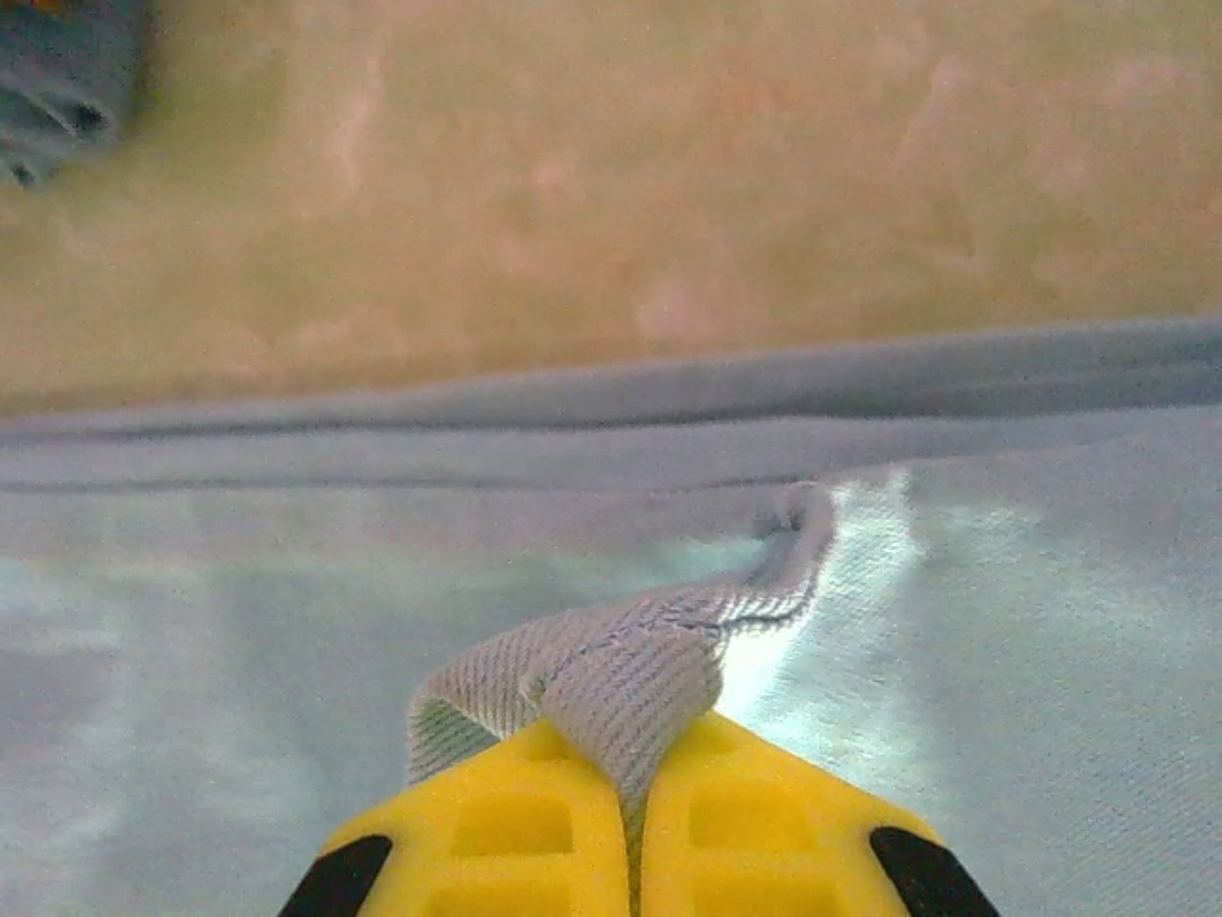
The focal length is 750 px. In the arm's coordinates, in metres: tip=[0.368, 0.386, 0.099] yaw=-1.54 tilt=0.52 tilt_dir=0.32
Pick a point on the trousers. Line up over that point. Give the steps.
Trousers: pixel (659, 650)
Where the gripper would land: (686, 635)
Offset right in the picture ≈ 0.004 m
Offset up in the picture ≈ 0.014 m (as if seen from straight overhead; perspective puts the point's pixel below the landing spot)
Picture right, in the arm's axes = (cos(yaw), sin(yaw)) = (cos(-1.54), sin(-1.54)) = (0.031, -1.000)
Picture up, in the arm's axes = (-sin(yaw), cos(yaw)) = (1.000, 0.031)
Move = offset right · picture right + offset up · picture up = 0.004 · (0.031, -1.000) + 0.014 · (1.000, 0.031) = (0.014, -0.004) m
Target = tip + move = (0.368, 0.386) + (0.014, -0.004) = (0.382, 0.382) m
Length of the move = √(0.014² + (-0.004)²) = 0.015 m
Lined up before the move (within 0.02 m)? 0.015 < 0.02, so yes
